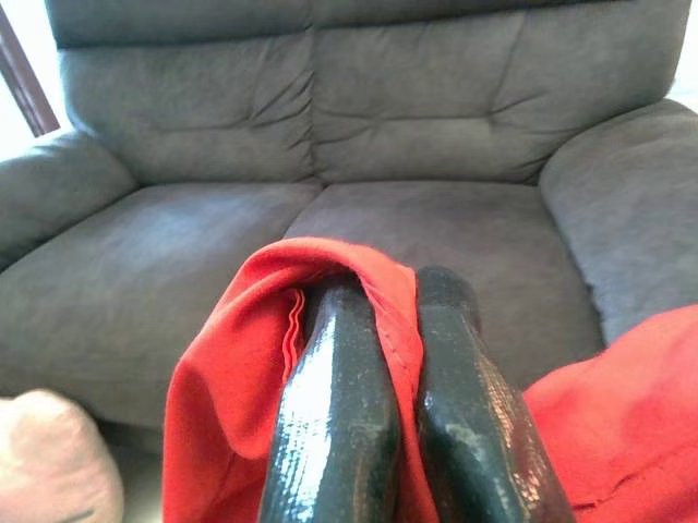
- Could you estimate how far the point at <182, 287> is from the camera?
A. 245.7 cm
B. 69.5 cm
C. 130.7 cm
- B
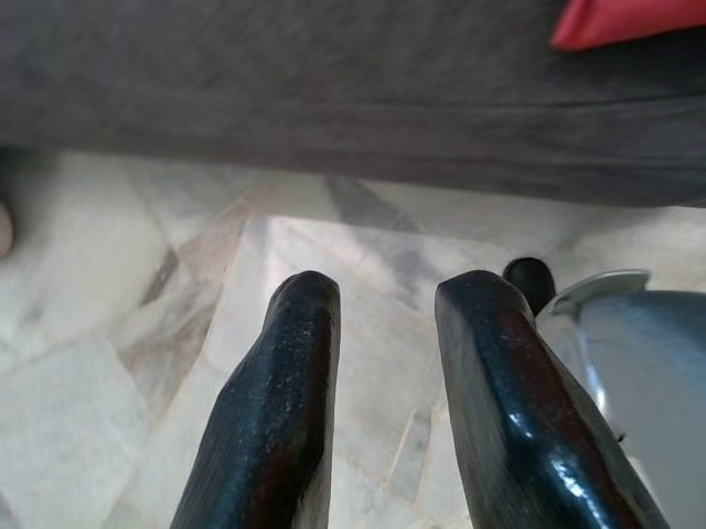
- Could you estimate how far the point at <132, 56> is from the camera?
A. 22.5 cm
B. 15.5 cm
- A
